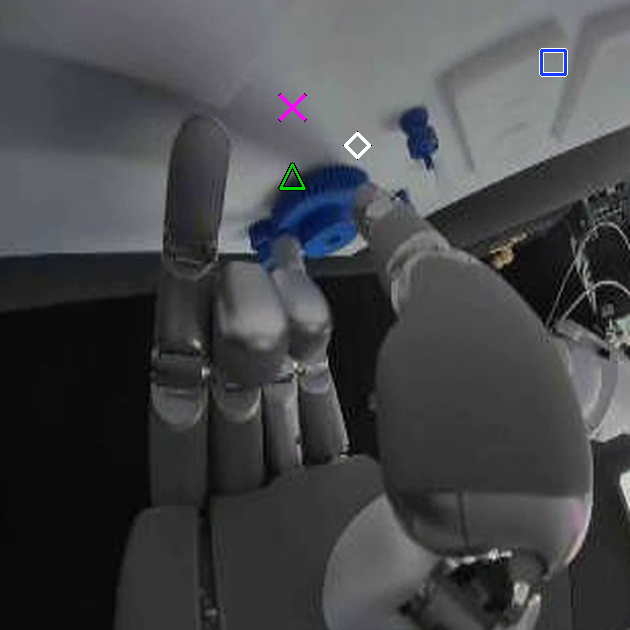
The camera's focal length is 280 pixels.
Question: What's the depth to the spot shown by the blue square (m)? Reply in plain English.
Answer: 0.065 meters from the camera.

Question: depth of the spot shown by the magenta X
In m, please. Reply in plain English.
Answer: Somewhere near 0.085 meters.

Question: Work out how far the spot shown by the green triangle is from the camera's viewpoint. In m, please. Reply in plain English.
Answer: About 0.128 meters.

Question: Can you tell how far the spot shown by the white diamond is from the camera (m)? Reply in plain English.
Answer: Roughly 0.117 meters.

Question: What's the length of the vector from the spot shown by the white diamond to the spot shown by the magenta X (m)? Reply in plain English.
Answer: It's about 0.043 meters.

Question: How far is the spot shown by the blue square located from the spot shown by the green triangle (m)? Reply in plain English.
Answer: They're about 0.125 meters apart.

